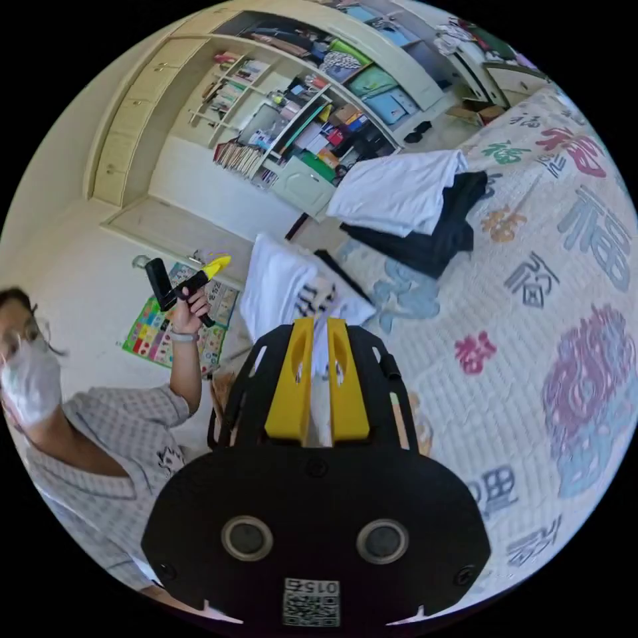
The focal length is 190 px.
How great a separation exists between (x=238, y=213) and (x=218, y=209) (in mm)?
276

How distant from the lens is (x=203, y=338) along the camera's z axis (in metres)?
1.273

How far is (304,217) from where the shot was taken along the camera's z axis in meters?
2.268

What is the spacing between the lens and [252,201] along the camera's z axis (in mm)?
1958

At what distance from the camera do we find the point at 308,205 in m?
1.616

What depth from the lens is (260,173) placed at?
137.2 centimetres

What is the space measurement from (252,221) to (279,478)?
2.728 meters

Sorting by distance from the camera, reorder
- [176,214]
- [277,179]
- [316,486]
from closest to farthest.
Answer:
[316,486], [277,179], [176,214]

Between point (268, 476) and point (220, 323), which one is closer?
point (268, 476)

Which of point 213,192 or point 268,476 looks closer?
point 268,476

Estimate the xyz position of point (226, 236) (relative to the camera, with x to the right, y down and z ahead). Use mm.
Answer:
(-1243, -1158, 2132)

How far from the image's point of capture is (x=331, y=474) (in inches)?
1.68

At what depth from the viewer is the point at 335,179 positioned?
5.020 feet

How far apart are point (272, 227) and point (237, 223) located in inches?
19.24

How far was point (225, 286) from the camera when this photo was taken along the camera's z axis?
1.683 metres

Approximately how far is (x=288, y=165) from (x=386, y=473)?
1.911 m

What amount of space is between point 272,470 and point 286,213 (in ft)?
8.647

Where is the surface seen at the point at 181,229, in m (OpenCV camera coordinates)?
(-1.618, -1.090, 1.639)

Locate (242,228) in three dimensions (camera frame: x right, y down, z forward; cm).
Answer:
(-108.2, -130.3, 224.3)

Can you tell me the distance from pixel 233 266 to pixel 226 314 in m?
0.718

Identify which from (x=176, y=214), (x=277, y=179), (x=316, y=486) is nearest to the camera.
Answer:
(x=316, y=486)

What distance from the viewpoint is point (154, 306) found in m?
1.068

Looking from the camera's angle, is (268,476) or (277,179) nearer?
(268,476)
